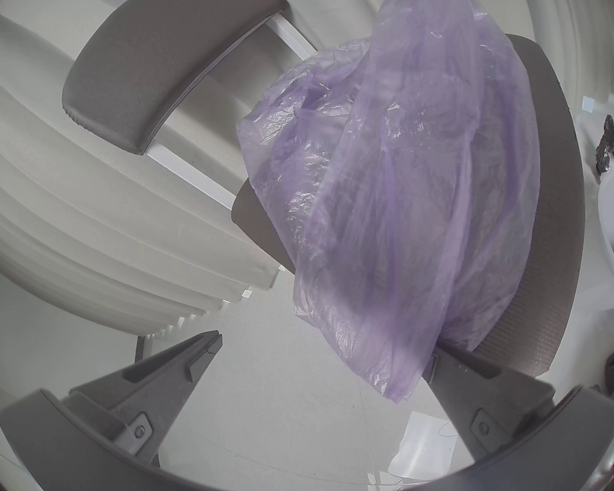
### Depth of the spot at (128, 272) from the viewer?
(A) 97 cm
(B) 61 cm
B

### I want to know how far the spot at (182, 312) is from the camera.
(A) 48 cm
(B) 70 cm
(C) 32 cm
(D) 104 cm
D

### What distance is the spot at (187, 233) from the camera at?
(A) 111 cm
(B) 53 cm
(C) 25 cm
B

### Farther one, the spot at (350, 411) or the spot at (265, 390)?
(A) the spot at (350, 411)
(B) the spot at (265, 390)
B

